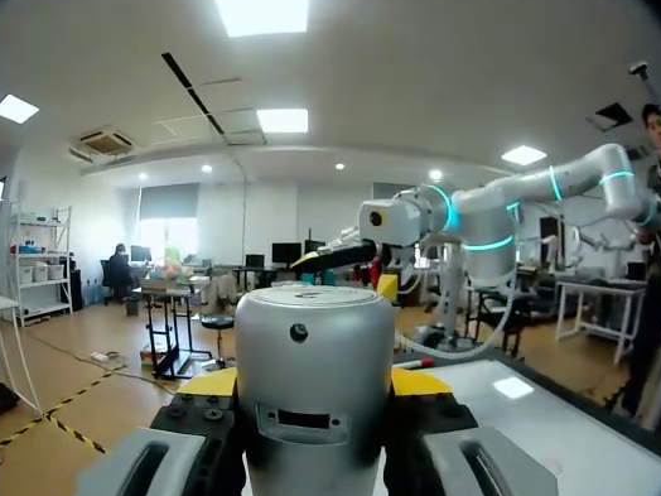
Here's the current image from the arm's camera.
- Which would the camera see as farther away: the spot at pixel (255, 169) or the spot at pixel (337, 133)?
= spot at pixel (255, 169)
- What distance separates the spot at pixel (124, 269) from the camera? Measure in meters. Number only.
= 3.84
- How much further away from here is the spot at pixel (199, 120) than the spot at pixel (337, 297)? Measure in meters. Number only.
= 2.65
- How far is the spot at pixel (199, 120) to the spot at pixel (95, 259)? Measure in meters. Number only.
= 3.33
